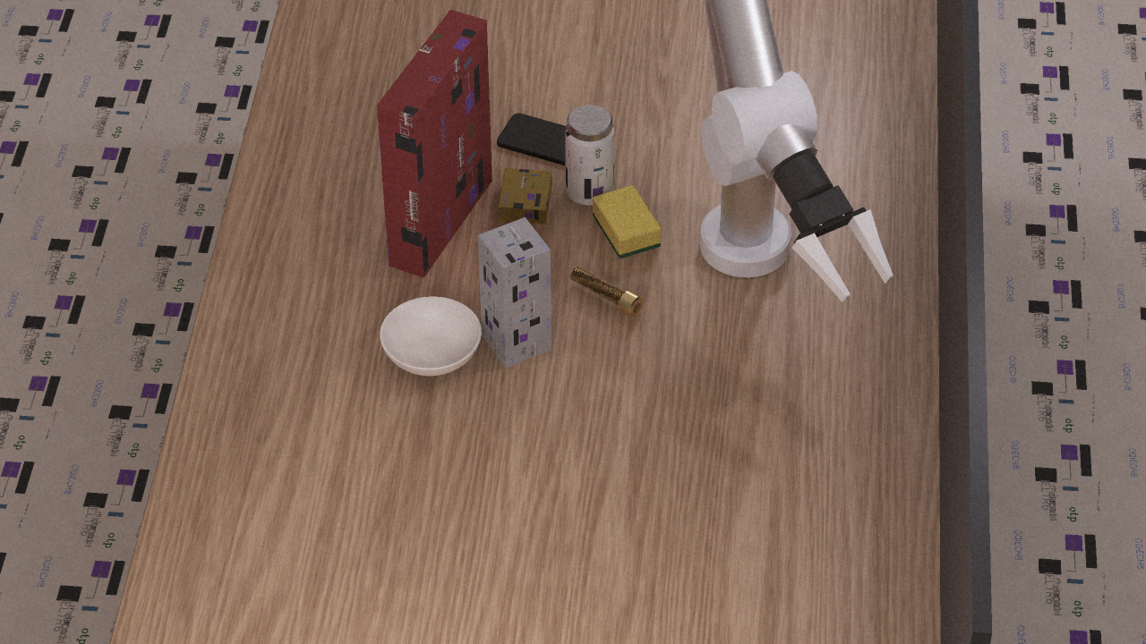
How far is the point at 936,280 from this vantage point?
3511 mm

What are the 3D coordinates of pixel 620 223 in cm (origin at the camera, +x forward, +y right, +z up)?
(353.8, 6.4, 13.2)

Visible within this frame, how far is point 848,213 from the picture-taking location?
3219mm

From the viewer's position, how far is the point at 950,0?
363.0cm

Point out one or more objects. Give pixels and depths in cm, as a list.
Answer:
- box (435, 142): 340.3 cm

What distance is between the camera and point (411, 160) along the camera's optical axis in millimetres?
3367

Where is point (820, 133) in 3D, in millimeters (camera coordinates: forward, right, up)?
(3712, 347, 264)

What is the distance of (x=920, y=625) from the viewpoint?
3114 mm

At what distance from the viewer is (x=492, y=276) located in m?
3.32

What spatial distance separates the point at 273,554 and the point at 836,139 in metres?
1.04

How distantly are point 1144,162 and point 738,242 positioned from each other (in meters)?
1.53

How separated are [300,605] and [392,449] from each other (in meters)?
0.26

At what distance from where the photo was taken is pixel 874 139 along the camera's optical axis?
370.4 centimetres

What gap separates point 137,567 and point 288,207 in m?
0.64

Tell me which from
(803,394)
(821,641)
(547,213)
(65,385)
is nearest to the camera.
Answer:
(821,641)

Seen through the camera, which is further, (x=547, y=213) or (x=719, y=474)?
(x=547, y=213)

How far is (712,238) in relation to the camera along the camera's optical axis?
3.52 m

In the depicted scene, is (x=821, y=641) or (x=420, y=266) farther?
(x=420, y=266)
